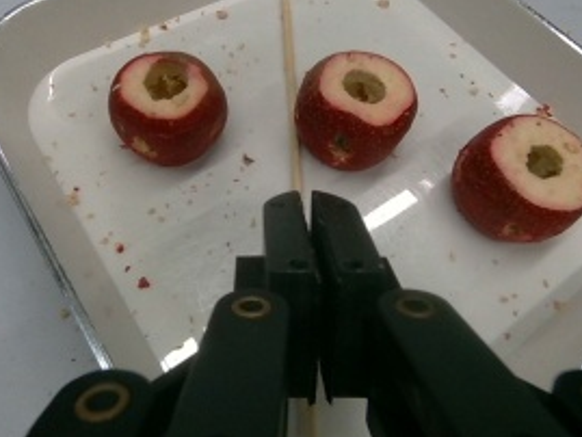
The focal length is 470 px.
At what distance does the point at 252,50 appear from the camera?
14.4 centimetres

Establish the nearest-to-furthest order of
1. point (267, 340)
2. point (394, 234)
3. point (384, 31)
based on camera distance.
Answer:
point (267, 340) → point (394, 234) → point (384, 31)

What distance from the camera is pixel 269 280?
0.248 feet

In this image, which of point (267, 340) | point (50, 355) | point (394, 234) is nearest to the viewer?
point (267, 340)

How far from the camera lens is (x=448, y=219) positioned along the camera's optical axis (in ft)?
0.412

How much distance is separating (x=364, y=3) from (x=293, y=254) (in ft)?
0.382

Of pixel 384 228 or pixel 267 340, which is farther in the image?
pixel 384 228

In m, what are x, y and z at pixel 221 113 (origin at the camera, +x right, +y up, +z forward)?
(-0.018, 0.026, 0.116)

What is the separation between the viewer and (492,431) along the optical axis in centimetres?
4.9

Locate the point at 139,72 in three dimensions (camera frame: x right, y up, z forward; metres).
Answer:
(-0.037, 0.036, 0.111)

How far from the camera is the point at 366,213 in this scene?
4.83 inches

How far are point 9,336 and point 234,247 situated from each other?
0.177 ft

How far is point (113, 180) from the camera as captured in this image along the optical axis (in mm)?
117

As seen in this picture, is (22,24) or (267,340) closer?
(267,340)

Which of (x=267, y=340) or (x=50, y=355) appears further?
(x=50, y=355)

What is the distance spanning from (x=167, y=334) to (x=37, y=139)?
64mm

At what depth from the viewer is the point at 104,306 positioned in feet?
0.320

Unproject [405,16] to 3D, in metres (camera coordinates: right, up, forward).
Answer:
(0.039, 0.069, 0.160)

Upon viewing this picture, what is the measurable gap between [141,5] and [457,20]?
0.103 m

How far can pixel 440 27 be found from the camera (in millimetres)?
160

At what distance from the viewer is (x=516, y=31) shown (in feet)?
0.484

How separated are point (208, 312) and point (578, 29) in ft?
0.549
